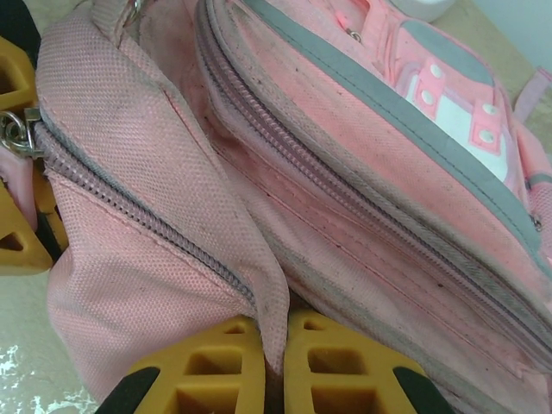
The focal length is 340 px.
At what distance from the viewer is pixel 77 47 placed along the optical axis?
77 millimetres

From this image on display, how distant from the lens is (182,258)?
0.081 m

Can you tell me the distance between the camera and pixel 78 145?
76mm

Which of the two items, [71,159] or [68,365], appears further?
[68,365]

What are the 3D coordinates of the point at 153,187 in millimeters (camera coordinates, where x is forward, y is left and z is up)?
(80, 28, 4)

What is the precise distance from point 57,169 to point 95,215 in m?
0.013

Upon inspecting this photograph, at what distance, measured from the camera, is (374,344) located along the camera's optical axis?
7.2 centimetres

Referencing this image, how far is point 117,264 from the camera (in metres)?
0.080

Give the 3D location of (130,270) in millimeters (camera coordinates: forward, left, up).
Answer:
(81, 34, -16)

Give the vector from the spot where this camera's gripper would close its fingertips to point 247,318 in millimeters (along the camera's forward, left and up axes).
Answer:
(-10, 7, 6)

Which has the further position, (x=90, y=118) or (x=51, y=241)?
(x=51, y=241)

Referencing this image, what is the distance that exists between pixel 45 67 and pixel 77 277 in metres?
0.050

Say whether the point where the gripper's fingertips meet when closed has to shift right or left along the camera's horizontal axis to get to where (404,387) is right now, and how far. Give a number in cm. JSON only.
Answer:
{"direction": "right", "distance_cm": 2.1}

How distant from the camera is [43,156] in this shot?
0.273 feet

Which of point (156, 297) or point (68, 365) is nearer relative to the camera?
point (156, 297)

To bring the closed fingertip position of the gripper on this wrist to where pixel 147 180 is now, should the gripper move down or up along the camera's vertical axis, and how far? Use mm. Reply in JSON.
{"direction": "up", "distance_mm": 40}

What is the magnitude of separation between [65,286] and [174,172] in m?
0.041

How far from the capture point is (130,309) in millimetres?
85

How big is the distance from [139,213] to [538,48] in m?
0.637

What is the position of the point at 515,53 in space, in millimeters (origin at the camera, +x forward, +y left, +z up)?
(469, -336, 212)

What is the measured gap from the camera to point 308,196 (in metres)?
0.110

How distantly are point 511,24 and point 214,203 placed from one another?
635 mm

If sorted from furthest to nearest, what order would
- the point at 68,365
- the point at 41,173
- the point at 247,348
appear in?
the point at 68,365, the point at 41,173, the point at 247,348

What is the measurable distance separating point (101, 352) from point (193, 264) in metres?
0.039

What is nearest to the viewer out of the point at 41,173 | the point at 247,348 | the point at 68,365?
the point at 247,348

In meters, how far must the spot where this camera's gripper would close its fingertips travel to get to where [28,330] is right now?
0.195

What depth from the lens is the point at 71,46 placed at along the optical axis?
0.077 metres
